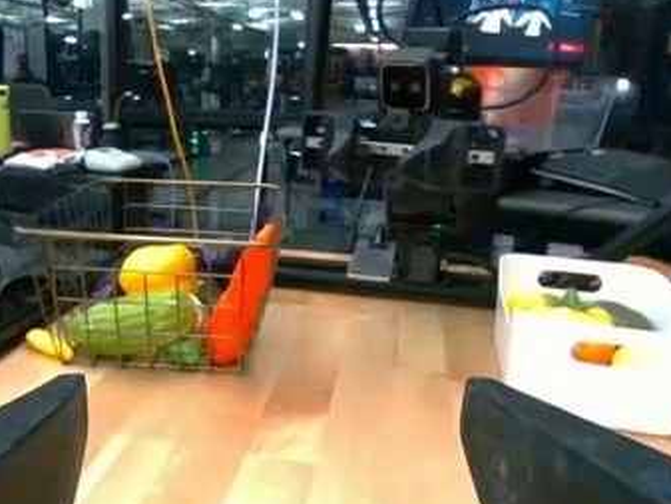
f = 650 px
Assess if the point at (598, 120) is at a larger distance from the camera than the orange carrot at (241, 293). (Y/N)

Y

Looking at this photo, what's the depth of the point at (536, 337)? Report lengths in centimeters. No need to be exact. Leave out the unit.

51

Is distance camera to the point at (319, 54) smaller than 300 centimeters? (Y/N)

Y

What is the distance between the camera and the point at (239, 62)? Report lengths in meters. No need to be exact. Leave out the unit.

3.55

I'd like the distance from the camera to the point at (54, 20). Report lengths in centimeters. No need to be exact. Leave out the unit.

337

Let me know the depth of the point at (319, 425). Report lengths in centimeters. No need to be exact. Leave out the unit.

48

